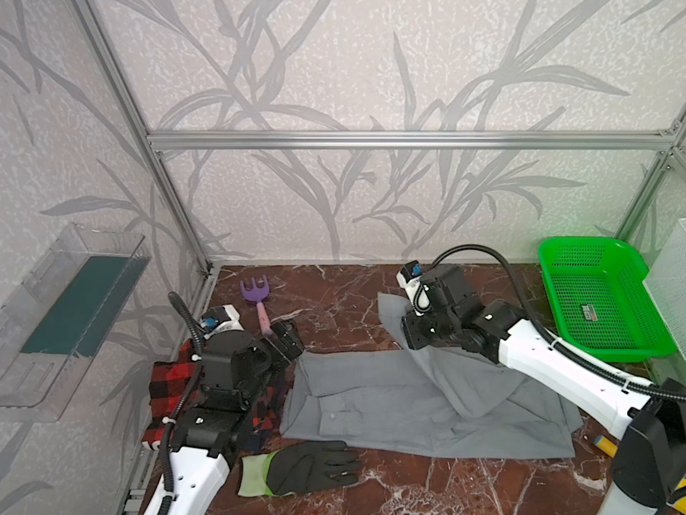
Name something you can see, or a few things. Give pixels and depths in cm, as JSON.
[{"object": "black green work glove", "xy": [318, 463], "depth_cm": 85.8}]
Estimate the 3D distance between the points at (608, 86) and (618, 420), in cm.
75.6
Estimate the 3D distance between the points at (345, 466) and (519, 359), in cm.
48.2
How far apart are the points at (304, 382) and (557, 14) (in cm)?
91.0
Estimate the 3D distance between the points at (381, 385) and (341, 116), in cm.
61.6
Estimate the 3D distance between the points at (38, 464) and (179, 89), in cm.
75.7
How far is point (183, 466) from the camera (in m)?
0.498
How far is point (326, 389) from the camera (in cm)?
96.6
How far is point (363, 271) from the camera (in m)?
1.239
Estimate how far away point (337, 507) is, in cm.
82.4
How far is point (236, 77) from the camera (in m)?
0.884
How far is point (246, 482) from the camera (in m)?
0.850
